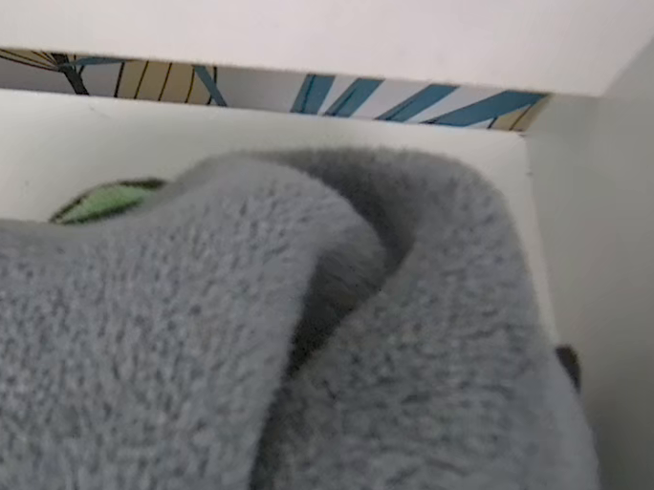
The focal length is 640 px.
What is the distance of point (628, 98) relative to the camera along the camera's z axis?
6.17 inches

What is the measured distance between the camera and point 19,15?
12.9 cm

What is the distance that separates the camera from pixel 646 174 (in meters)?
0.152

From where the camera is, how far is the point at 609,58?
0.156m
